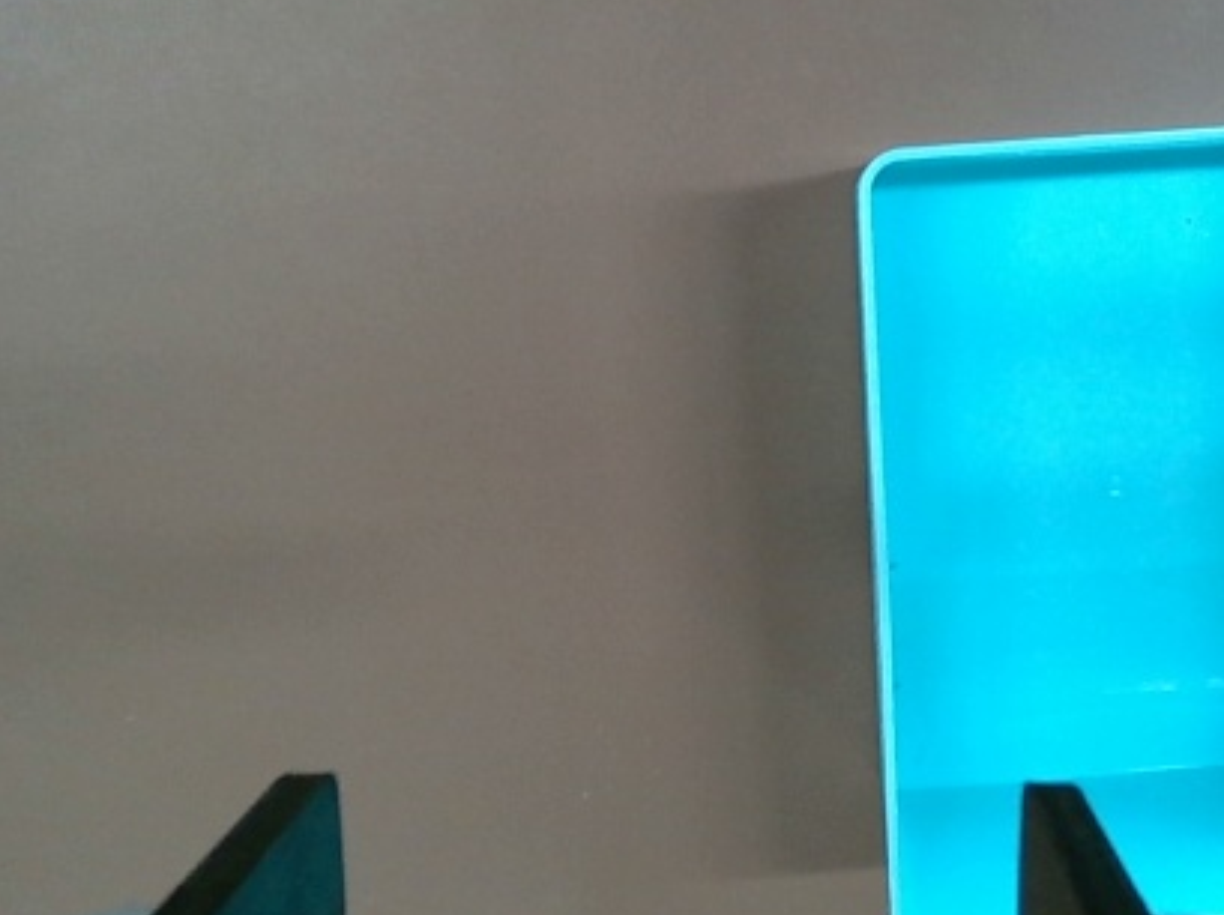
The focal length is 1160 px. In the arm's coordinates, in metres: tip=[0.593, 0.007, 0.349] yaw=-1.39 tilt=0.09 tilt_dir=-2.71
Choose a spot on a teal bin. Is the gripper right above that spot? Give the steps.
Teal bin: at (1195, 381)
Going straight down, the gripper lands at: (715, 362)
Offset right in the picture ≈ 0.214 m
Offset up in the picture ≈ -0.013 m
Picture right, in the arm's axes = (cos(yaw), sin(yaw)) = (cos(-1.39), sin(-1.39)) = (0.180, -0.984)
Picture up, in the arm's axes = (-sin(yaw), cos(yaw)) = (0.984, 0.180)
Move = offset right × picture right + offset up × picture up = 0.214 × (0.180, -0.984) + (-0.013) × (0.984, 0.180) = (0.026, -0.213) m
New position = tip + move = (0.593, 0.007) + (0.026, -0.213) = (0.619, -0.206) m
Length of the move = √(0.026² + (-0.213)²) = 0.215 m
Lined up (within 0.02 m)? 0.215 ≥ 0.02, so no
